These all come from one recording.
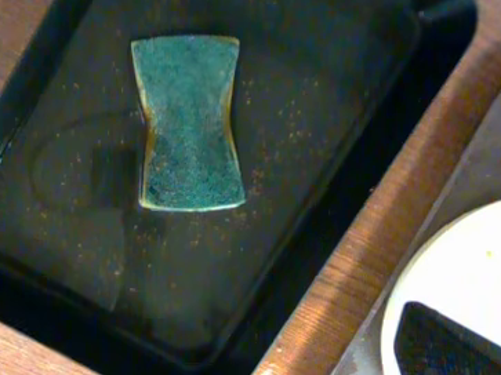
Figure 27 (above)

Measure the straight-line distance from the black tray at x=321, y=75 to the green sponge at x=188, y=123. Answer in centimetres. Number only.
9.1
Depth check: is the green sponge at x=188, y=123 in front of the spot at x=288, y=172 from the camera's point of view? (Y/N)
Y
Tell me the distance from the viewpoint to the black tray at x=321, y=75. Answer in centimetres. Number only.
27.0
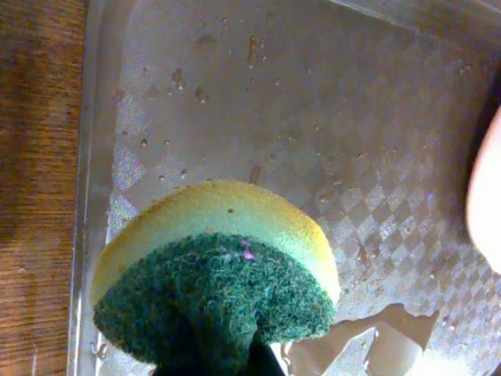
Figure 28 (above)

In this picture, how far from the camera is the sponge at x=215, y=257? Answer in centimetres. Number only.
7.6
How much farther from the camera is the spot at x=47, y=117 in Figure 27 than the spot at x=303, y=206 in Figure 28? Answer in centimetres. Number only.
6.2
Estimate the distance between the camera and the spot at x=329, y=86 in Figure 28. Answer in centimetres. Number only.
16.7
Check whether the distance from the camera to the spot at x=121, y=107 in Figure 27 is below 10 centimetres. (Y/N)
N
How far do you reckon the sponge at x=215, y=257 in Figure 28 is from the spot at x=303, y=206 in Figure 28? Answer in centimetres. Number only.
10.8
